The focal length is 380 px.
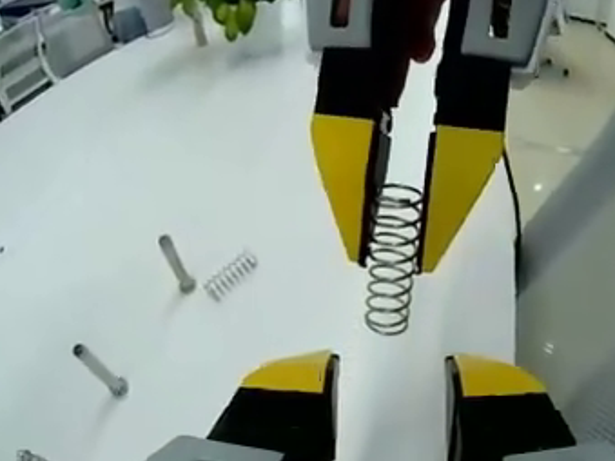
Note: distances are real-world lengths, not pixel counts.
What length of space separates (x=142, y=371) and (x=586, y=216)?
1.226ft

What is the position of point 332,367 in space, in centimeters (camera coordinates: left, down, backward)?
(-0.6, 3.8, -10.2)

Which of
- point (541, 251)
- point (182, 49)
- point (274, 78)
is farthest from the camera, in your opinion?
point (182, 49)

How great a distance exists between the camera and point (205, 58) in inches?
32.46

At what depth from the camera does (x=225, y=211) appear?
40.1 cm

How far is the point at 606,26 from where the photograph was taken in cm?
318.8

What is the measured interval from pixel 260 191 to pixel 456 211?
33.0 cm

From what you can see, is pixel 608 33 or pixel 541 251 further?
pixel 608 33

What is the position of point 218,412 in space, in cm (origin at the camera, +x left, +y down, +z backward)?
(6.8, 12.7, -24.4)

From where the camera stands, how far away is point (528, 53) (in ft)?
0.29

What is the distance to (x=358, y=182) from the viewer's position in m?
0.11

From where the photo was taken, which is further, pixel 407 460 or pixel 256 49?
pixel 256 49

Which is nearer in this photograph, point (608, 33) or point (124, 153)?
point (124, 153)

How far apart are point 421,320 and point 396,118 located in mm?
322

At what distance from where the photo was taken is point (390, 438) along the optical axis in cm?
21.6

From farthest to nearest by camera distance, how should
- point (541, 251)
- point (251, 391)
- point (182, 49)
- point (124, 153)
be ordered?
point (182, 49)
point (124, 153)
point (541, 251)
point (251, 391)

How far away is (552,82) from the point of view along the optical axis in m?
2.32

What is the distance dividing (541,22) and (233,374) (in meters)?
0.27

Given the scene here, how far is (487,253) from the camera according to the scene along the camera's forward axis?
12.28 inches

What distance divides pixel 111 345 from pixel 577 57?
158.19 inches

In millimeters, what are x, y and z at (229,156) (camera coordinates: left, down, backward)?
(102, -90, -478)

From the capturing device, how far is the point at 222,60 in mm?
792

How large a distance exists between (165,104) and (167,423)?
1.834ft
